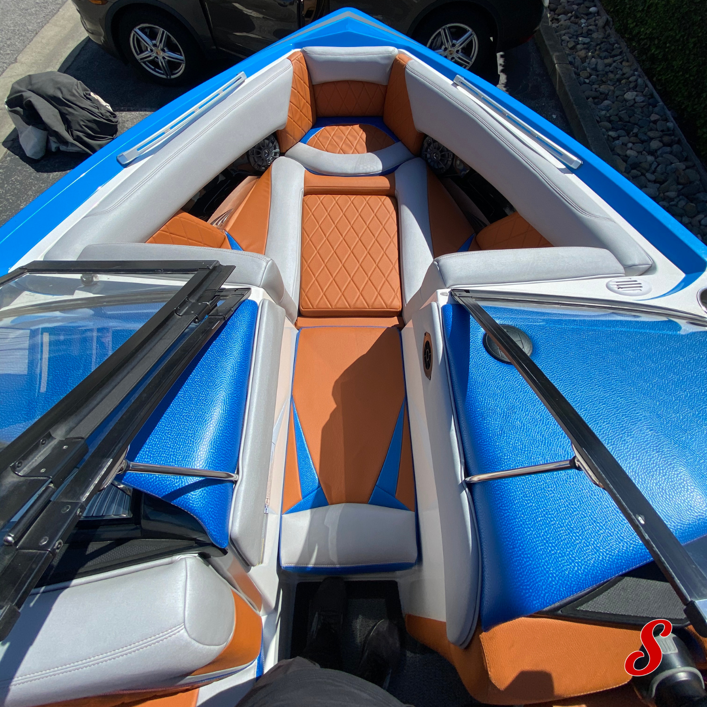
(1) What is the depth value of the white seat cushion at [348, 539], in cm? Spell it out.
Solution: one hundred sixty-two centimetres
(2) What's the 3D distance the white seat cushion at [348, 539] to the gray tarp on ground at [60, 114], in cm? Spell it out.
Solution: three hundred seventeen centimetres
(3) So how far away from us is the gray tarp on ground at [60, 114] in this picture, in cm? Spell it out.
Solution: three hundred nine centimetres
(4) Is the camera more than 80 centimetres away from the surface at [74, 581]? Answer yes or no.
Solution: yes
